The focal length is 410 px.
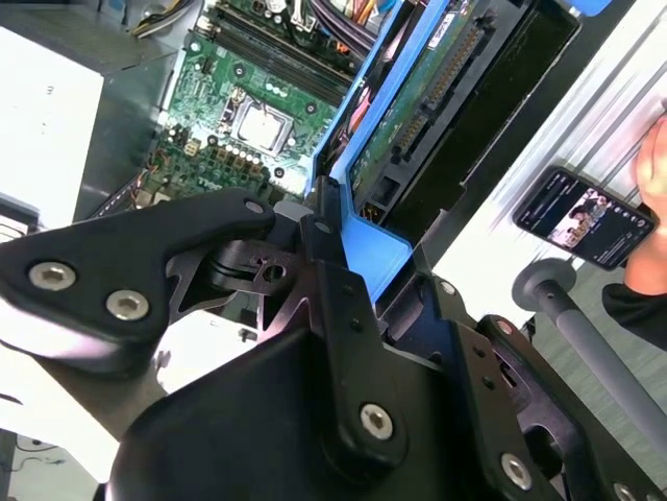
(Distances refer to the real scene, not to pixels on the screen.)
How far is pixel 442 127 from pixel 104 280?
9.7 centimetres

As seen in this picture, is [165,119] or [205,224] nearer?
[205,224]

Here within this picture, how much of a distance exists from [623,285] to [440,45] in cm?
62.3

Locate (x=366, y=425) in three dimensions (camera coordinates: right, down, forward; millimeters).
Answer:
(5, 27, 63)

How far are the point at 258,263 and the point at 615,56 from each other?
0.459 m

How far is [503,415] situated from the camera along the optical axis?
79mm

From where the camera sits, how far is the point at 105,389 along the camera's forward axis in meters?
0.064

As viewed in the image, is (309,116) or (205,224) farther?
(309,116)

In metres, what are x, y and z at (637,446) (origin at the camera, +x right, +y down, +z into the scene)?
(1.520, 0.986, 2.036)

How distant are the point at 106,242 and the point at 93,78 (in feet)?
0.776

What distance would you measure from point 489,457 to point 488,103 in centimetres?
9.0

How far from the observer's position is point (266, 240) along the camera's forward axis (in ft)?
0.350

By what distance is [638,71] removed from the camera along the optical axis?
1.336 ft

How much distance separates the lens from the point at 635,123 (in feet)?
1.419

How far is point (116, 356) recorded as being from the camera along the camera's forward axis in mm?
63

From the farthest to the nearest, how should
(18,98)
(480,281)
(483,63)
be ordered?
(480,281), (18,98), (483,63)

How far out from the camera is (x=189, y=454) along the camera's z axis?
0.055 metres

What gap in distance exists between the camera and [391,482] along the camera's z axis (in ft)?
0.209

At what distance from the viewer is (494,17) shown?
10.8cm

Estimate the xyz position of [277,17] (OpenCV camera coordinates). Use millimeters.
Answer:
(-47, -199, 352)

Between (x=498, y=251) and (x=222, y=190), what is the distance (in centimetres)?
46.5

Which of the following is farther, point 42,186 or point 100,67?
point 42,186

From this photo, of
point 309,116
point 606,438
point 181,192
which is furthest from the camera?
point 181,192
